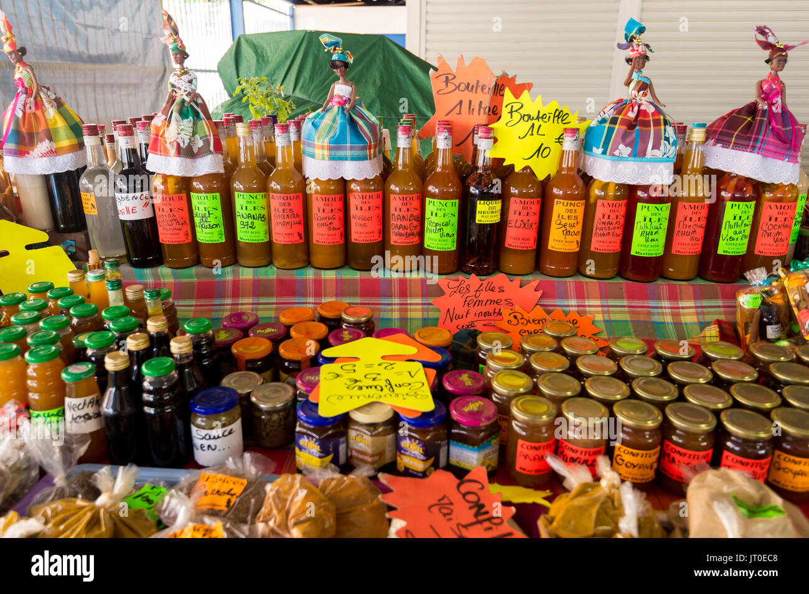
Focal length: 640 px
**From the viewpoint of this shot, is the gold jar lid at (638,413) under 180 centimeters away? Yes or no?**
yes

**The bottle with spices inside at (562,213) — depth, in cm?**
Roughly 117.7 centimeters.

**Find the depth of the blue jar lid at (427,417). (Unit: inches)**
Estimated at 34.5 inches.

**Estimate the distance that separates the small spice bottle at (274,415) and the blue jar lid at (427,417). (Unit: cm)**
Roughly 23.8 centimeters.

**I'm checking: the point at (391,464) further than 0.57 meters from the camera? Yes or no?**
yes

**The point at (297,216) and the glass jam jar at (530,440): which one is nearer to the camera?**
The glass jam jar at (530,440) sits closer.

